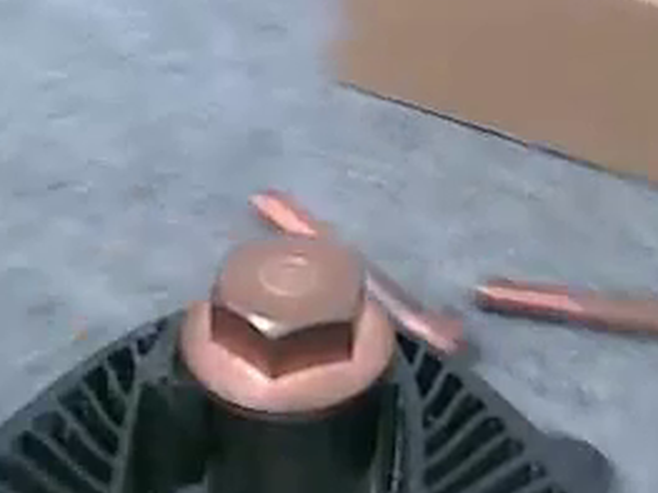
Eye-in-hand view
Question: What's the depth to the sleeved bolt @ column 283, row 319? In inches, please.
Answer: Around 4.6 inches.

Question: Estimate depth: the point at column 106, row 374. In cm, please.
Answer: I'd say 11.7 centimetres.

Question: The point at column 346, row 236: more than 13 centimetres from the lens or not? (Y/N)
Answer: Y.

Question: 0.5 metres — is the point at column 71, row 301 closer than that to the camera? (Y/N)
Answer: Y.

